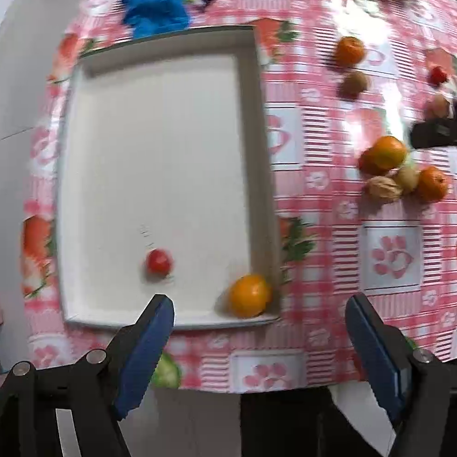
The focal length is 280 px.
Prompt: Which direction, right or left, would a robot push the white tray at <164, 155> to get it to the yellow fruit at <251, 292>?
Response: right

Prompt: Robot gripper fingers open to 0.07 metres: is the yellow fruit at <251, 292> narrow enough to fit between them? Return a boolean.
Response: true

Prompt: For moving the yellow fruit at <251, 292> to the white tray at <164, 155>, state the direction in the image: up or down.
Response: up

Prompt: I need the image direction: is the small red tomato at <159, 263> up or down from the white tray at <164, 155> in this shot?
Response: down

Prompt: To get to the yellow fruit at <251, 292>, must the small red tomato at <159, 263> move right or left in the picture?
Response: right

